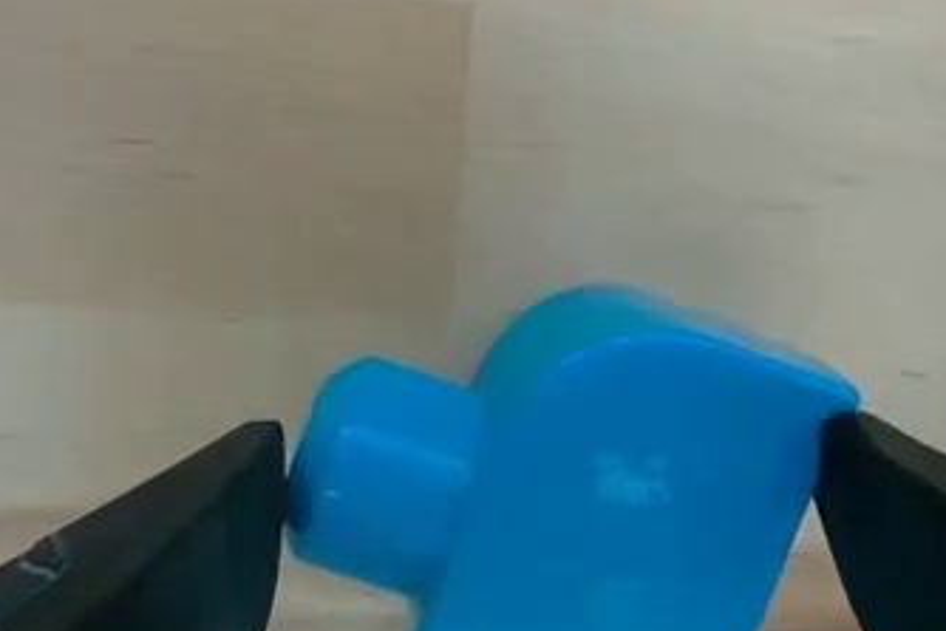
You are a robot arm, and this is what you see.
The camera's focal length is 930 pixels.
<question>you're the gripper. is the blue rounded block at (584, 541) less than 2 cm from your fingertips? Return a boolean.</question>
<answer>true</answer>
